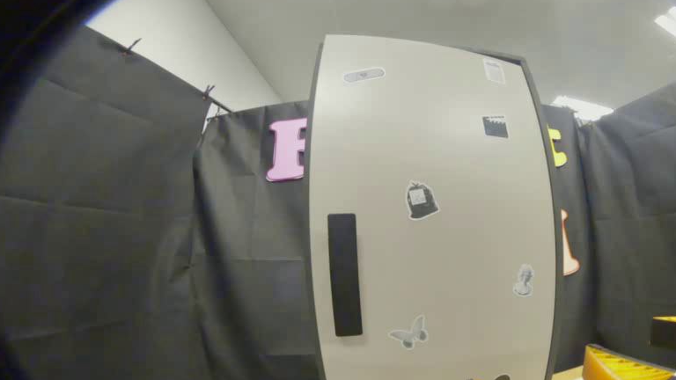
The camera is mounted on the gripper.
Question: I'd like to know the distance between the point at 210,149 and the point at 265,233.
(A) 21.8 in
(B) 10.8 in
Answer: (A)

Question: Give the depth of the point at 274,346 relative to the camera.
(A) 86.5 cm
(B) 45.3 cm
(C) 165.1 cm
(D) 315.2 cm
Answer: (A)

